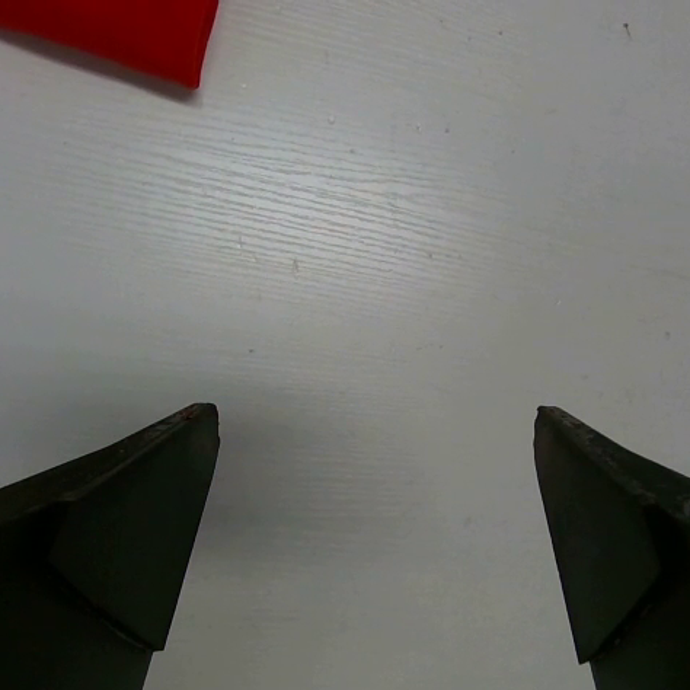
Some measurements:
How far does the wrinkled red cloth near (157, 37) sit to either side of the jaws?
Left 0.104 metres
tcp to the wrinkled red cloth along the approach axis, how far
~0.194 metres
